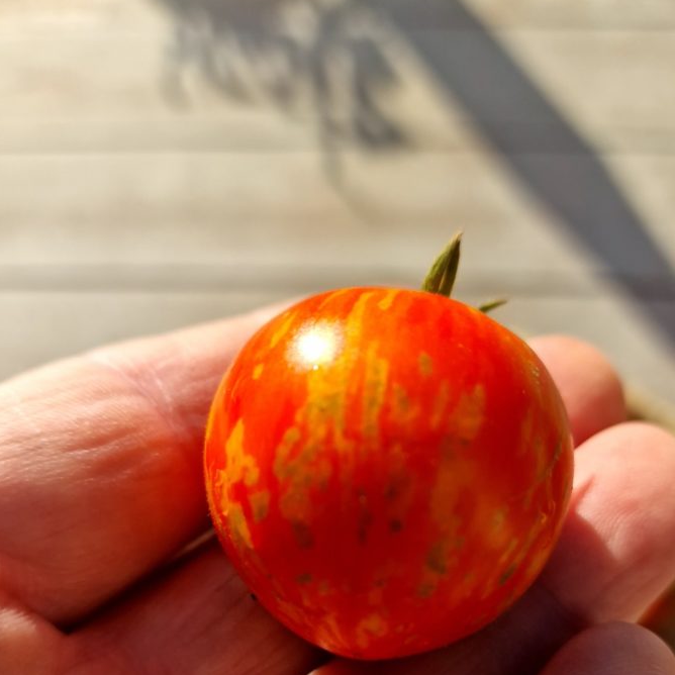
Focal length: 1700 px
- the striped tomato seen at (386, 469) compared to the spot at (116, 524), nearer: The striped tomato seen at (386, 469)
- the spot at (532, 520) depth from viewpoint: 18.1 centimetres
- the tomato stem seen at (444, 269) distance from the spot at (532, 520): 3.2 centimetres
